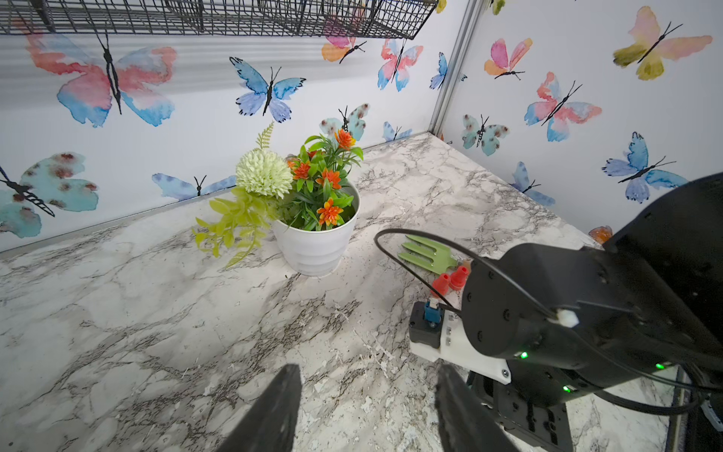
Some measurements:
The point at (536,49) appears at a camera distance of sixty centimetres.
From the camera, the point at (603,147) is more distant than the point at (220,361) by twenty-seven centimetres.
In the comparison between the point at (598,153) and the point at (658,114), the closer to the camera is the point at (658,114).
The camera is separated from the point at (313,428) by twenty-eight centimetres.
